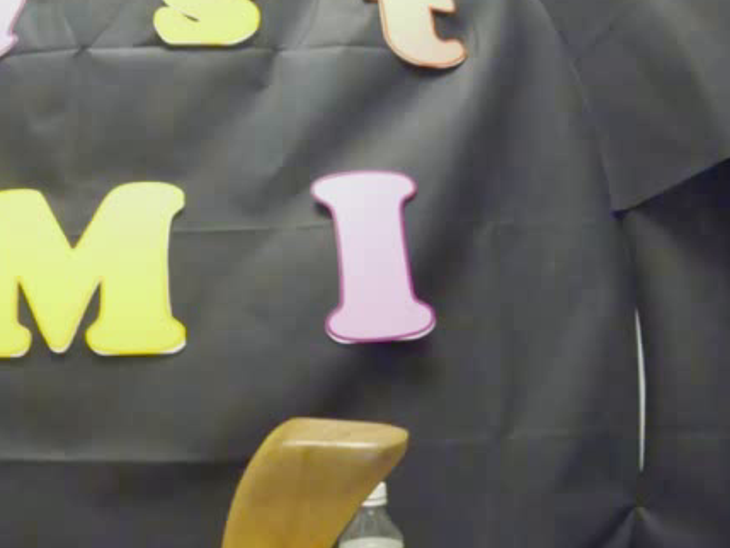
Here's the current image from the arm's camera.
Work out how far the surface at (62, 492) is from the camera's viewpoint. 634 millimetres
How far does the camera sit from the wooden spoon at (290, 531)? 99 millimetres
Given the surface at (330, 453) and the surface at (638, 378), return the one closer to the camera. the surface at (330, 453)
hey which is further back, the surface at (12, 300) or the surface at (472, 167) the surface at (472, 167)
Estimate the camera's range to the surface at (550, 145). 943 millimetres
